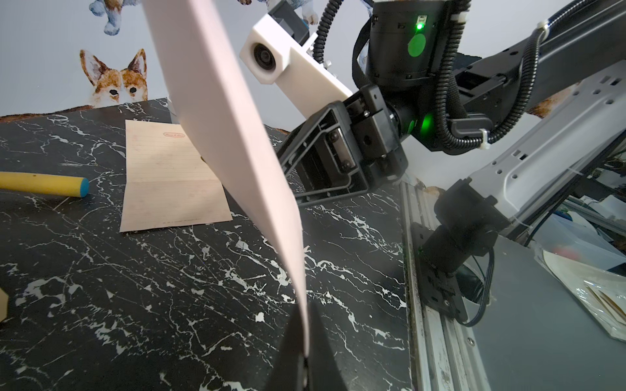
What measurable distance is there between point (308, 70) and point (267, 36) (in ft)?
0.110

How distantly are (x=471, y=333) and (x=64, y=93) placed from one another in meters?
0.835

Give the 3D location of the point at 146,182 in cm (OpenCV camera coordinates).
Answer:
(-25.7, -1.1, 35.1)

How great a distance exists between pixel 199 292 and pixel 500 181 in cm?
41.3

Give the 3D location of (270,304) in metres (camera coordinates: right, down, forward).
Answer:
(-0.044, 0.129, 0.265)

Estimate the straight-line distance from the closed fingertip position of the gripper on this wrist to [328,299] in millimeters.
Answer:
218

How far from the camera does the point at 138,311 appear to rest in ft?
0.717

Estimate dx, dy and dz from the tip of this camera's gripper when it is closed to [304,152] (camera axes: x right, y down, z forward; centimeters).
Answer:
(-0.2, -7.5, 5.2)

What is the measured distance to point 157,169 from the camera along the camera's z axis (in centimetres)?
36.7

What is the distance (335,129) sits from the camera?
14.5 cm

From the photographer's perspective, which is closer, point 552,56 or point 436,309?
point 552,56

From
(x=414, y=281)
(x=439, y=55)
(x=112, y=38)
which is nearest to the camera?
(x=439, y=55)

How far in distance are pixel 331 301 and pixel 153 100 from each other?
2.079ft

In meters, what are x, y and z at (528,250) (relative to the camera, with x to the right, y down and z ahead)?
(0.594, 0.150, 0.585)

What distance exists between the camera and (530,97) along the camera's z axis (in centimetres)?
20.6

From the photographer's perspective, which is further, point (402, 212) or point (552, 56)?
point (402, 212)

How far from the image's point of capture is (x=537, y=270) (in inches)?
20.49

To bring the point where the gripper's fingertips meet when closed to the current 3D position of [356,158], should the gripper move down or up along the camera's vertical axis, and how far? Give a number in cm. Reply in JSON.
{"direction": "up", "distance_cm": 7.1}

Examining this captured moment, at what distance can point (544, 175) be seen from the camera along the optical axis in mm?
282

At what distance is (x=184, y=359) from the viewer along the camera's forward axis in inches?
7.95

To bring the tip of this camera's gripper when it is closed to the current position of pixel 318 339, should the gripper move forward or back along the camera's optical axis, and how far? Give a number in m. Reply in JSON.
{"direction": "back", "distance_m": 0.024}

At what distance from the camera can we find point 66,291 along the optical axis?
0.213m

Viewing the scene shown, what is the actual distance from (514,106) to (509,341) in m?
0.341

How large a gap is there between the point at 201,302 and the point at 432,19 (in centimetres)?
32.3

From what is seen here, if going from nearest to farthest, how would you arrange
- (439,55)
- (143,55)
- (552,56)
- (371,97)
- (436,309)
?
(371,97), (439,55), (552,56), (436,309), (143,55)

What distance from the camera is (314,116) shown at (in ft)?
0.491
